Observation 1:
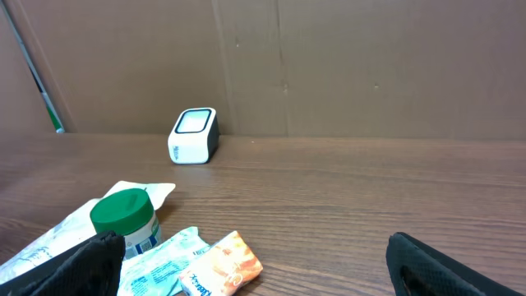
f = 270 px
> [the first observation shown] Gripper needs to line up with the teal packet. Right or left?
left
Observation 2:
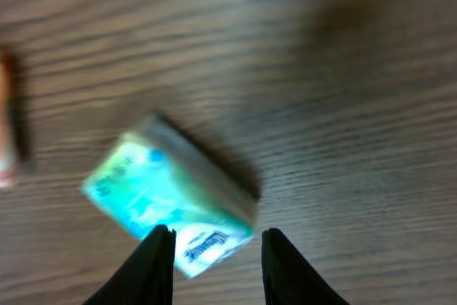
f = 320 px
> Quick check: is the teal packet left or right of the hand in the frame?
left
